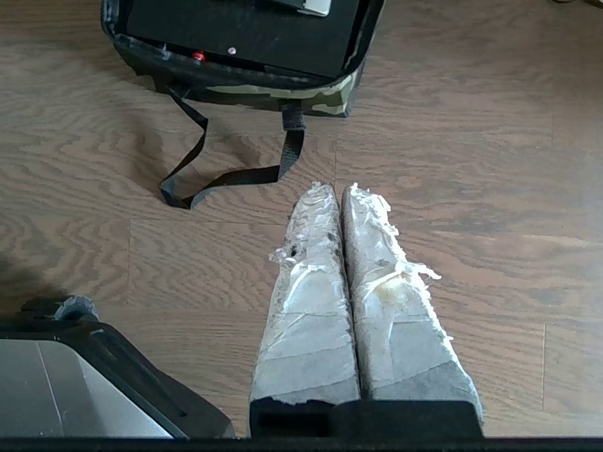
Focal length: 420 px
The range offset of the point at (526, 355) beyond the case @ (248, 28) is 126mm.
How much farther the point at (100, 136) is than the point at (154, 413) from the camera: 245mm.
The point at (46, 422) and the point at (154, 413) are 94mm apart.
The point at (42, 237) has a depth from the camera of 625mm.
Weighing the point at (600, 136) against the point at (46, 422) for camera distance, the nearer is the point at (46, 422).
Measured in 3D, the distance from the point at (100, 136) to the case @ (248, 28) is 299mm.
